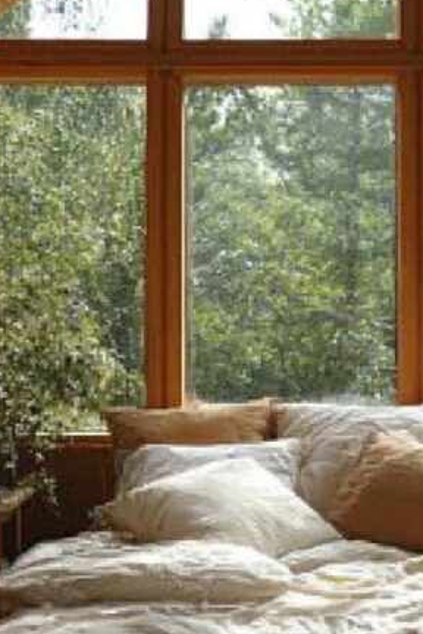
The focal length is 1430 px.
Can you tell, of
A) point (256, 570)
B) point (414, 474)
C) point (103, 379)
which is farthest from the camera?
point (103, 379)

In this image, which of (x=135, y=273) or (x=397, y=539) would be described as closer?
(x=397, y=539)

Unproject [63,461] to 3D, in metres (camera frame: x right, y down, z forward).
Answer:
(-0.55, 0.54, 5.41)

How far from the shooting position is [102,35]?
214 inches

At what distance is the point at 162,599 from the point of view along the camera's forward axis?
137 inches

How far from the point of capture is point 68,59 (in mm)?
5426

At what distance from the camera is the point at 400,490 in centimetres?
422

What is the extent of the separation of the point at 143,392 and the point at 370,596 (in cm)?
202

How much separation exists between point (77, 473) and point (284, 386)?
2.76 feet

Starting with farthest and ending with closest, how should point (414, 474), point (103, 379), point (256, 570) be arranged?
1. point (103, 379)
2. point (414, 474)
3. point (256, 570)

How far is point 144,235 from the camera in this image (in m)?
5.45

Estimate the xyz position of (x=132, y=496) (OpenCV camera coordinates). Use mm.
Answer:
(-231, 533, 4273)

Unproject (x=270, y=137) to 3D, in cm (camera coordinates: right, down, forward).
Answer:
(23, -68, 540)

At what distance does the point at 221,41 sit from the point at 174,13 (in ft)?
0.68

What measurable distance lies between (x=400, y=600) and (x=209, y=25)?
269 centimetres

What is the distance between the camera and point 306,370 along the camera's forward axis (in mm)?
5371

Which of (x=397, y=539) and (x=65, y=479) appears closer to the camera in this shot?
(x=397, y=539)

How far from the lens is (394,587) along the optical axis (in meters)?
3.66

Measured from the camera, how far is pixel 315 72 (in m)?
5.37

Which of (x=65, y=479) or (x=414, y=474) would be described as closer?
(x=414, y=474)

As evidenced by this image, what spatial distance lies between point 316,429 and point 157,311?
89 cm

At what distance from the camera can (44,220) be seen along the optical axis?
17.9ft

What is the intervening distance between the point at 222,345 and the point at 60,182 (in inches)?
34.4
